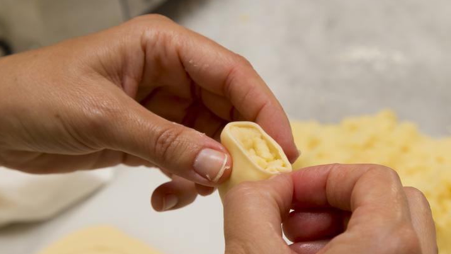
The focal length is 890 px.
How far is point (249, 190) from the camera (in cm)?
35.6
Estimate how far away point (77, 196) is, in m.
0.557
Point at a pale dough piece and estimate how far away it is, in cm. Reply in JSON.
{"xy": [251, 154], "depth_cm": 40.7}
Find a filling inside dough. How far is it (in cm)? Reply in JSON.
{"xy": [259, 149], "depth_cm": 41.0}
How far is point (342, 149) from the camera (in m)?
0.555
